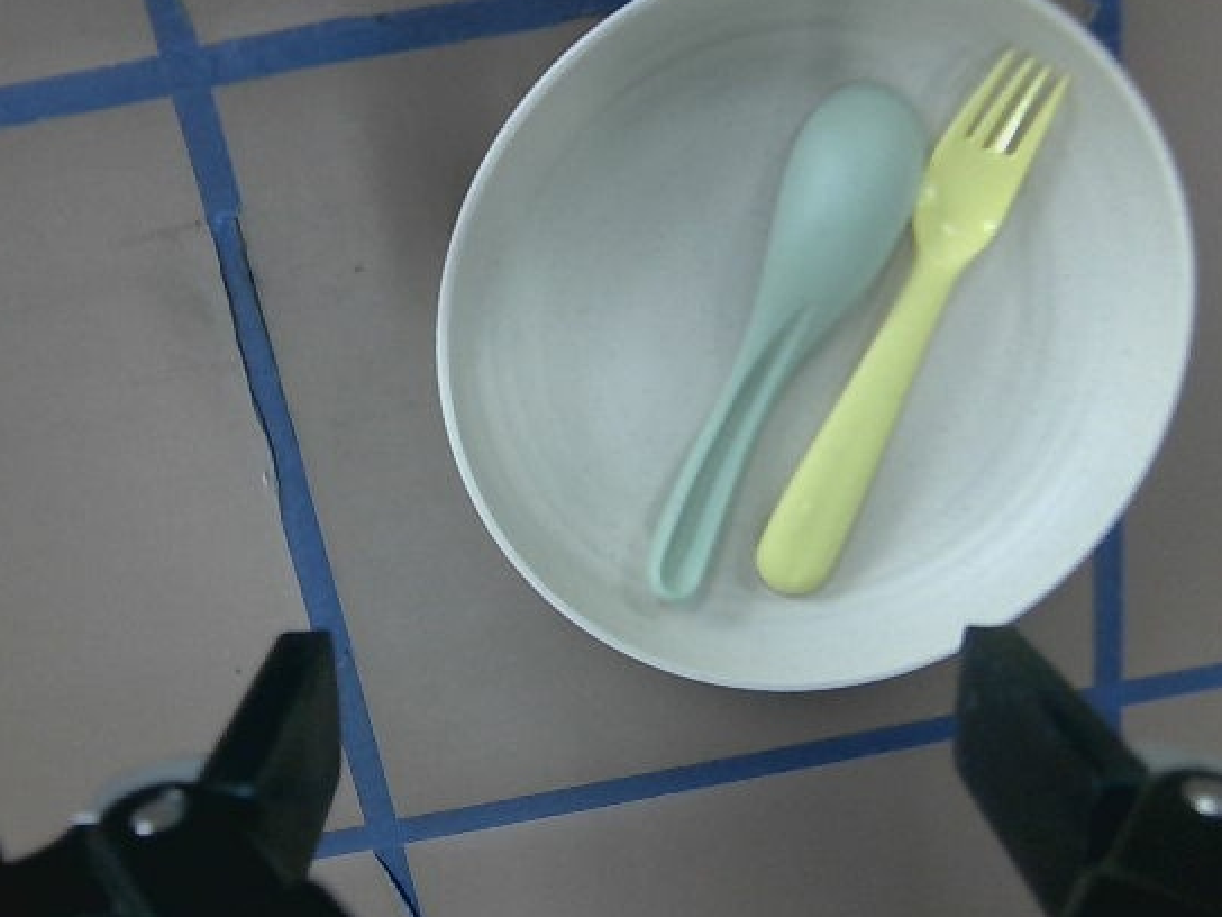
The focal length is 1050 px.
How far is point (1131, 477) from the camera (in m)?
0.290
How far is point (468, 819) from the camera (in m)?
0.340
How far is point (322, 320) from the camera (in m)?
0.285
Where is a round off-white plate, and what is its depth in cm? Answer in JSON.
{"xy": [605, 255], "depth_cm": 28.6}
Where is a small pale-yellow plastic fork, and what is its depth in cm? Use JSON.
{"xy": [985, 153], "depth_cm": 27.6}
